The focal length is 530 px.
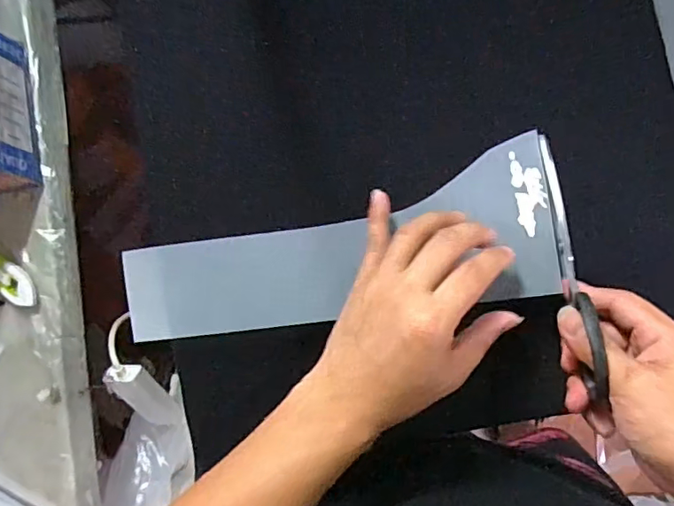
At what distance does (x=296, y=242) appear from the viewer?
1.456 feet

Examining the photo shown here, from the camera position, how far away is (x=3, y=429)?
22.56 inches

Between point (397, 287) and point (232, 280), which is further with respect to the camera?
point (232, 280)

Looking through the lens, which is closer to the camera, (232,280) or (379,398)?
(379,398)

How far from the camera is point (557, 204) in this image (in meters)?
0.35

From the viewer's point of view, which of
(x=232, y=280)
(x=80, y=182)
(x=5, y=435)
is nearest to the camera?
(x=232, y=280)

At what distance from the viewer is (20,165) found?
56.5 centimetres

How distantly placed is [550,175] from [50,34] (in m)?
0.58

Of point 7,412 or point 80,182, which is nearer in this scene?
point 7,412

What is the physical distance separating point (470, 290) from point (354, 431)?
106mm

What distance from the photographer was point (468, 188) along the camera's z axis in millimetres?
375

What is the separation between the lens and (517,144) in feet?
1.21

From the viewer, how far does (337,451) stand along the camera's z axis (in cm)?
30.2

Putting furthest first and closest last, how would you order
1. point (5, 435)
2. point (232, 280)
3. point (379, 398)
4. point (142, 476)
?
point (142, 476)
point (5, 435)
point (232, 280)
point (379, 398)

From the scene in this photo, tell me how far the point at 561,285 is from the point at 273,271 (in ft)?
0.73

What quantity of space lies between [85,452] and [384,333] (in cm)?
43.1

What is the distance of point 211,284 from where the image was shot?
0.43 metres

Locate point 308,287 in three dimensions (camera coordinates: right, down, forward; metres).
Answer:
(-0.022, 0.028, 0.437)

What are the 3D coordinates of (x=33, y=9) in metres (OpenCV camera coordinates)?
(-0.337, -0.272, 0.625)

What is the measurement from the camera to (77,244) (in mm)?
623

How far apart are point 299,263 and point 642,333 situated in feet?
0.84

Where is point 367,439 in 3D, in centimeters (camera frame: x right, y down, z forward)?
(1.9, 10.9, 30.9)
